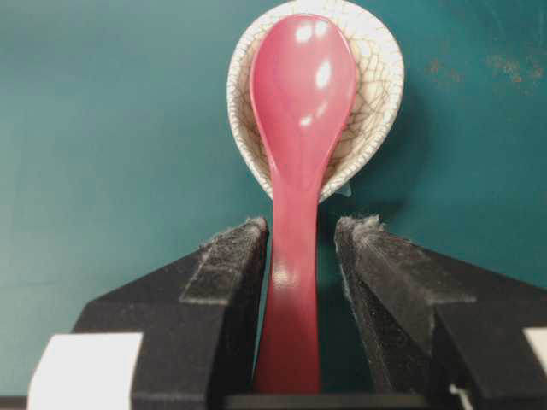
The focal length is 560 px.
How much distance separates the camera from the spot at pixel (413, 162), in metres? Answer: about 0.212 m
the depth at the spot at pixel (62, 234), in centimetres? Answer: about 19.4 cm
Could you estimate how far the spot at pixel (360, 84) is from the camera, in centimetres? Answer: about 20.8 cm
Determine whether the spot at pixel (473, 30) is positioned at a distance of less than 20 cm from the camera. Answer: no
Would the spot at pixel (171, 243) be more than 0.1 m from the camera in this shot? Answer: yes
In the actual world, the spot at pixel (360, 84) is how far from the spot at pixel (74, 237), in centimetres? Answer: about 11.8 cm
